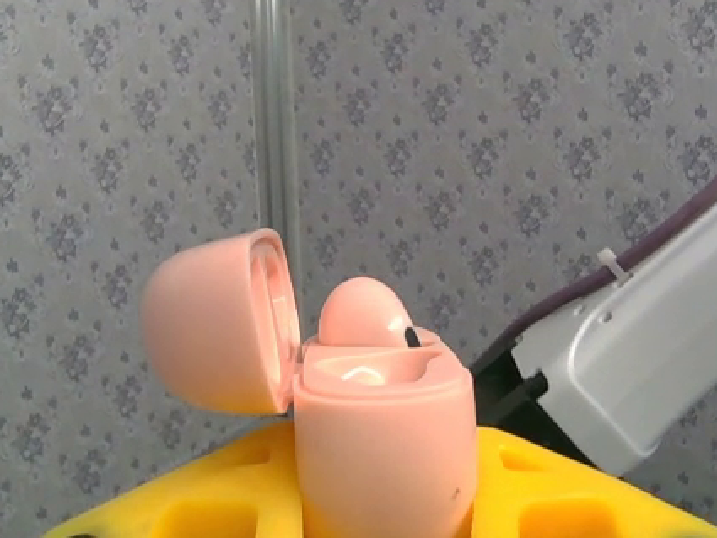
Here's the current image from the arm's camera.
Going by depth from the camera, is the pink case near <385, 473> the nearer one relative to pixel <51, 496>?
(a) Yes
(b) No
a
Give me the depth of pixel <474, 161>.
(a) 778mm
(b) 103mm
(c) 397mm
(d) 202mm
a
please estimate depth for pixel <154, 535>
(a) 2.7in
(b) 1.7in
a
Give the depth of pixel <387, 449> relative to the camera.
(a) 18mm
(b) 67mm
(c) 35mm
b
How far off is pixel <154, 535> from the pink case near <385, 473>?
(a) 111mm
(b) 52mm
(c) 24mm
c
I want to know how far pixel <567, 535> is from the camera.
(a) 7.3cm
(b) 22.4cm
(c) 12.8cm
a
